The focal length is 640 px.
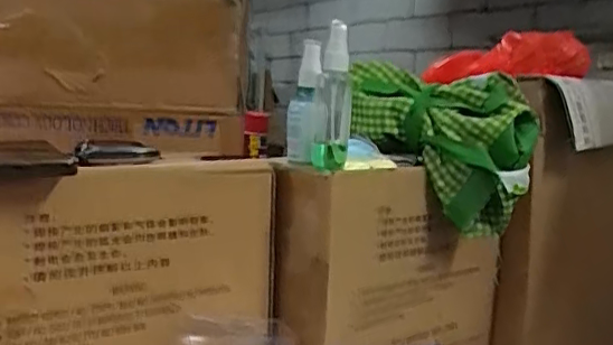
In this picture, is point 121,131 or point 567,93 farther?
point 121,131

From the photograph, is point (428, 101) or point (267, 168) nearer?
point (267, 168)

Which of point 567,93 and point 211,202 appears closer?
point 211,202

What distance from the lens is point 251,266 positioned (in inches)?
24.05

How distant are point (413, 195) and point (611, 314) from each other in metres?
0.379

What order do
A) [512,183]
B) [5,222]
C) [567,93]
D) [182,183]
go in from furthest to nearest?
1. [567,93]
2. [512,183]
3. [182,183]
4. [5,222]

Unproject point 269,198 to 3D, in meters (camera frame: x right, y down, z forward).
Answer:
(-0.036, 0.026, 0.617)

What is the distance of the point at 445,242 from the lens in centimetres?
69.6

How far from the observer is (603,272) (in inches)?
31.59

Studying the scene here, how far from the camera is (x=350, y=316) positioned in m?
0.618

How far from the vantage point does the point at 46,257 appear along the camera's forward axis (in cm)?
50.7

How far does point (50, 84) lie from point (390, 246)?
0.463 m

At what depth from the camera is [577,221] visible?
755 millimetres

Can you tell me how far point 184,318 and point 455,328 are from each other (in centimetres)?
32.0

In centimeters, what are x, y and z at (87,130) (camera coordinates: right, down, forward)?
(-27.4, -5.3, 79.6)

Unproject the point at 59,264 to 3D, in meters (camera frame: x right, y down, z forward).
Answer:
(-0.199, 0.075, 0.514)

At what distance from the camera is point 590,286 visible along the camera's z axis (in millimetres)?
800

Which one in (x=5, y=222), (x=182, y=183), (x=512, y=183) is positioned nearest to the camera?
(x=5, y=222)

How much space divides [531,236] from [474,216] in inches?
5.04

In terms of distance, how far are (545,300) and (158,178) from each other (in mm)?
494

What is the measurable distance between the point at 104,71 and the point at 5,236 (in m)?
0.335

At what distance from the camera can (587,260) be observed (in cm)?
78.4

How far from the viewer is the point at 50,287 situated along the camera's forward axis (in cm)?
51.3
